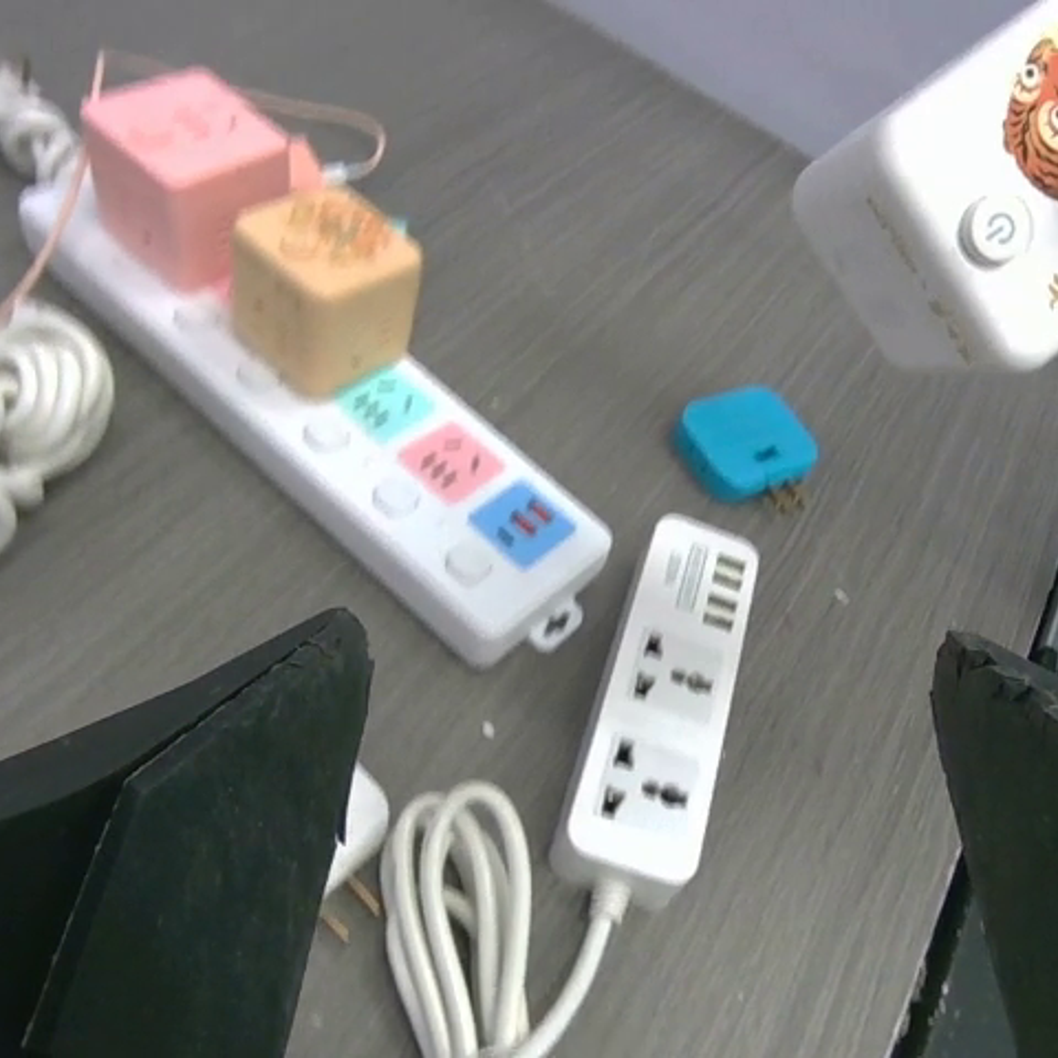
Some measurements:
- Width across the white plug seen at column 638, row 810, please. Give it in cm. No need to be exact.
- 5 cm.
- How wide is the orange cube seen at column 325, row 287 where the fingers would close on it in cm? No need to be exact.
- 7 cm.
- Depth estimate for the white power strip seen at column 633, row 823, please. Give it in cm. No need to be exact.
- 34 cm.
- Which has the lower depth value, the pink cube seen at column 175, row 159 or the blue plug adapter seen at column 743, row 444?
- The pink cube.
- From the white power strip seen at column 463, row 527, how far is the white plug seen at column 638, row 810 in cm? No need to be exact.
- 13 cm.
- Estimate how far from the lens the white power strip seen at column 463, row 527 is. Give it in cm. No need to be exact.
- 39 cm.
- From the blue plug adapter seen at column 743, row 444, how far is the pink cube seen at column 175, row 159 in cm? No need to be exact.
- 28 cm.
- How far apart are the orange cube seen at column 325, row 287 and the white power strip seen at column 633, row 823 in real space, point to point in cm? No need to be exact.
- 23 cm.
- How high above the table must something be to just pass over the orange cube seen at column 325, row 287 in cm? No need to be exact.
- 9 cm.
